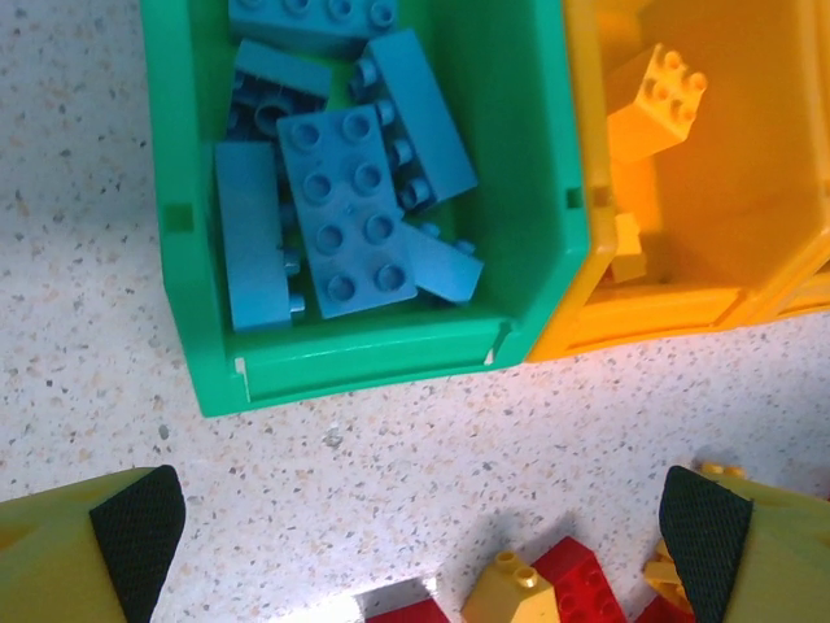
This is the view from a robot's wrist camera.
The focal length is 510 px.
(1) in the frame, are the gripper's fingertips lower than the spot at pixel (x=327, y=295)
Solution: Yes.
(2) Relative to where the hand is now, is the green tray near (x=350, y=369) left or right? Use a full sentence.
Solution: The green tray near (x=350, y=369) lies to the gripper's left.
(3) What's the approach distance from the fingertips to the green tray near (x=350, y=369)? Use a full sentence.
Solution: In the pointing direction, the distance still to close between the jaws and the green tray near (x=350, y=369) is 7.7 cm.
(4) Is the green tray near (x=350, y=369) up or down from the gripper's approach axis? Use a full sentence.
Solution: For pointing at the green tray near (x=350, y=369), the required vertical shift in the end effector's frame is down.
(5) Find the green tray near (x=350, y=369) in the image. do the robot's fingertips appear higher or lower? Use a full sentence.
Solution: In the image, the robot's fingertips appear lower than the green tray near (x=350, y=369).
